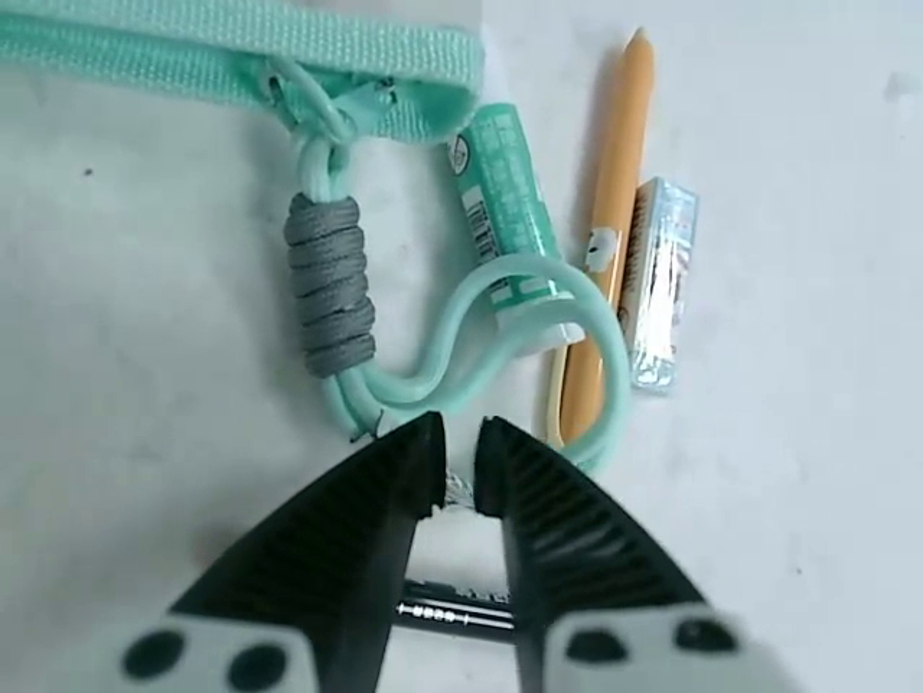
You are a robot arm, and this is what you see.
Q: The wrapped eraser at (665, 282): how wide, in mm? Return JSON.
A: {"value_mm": 16}
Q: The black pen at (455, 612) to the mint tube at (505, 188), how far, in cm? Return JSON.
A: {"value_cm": 9}
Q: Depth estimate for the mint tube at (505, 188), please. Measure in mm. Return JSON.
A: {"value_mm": 149}
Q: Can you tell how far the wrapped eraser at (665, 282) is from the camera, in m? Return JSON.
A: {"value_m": 0.17}
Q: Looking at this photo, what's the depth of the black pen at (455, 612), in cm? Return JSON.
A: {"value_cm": 14}
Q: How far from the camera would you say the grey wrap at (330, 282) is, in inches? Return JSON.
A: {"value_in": 5}
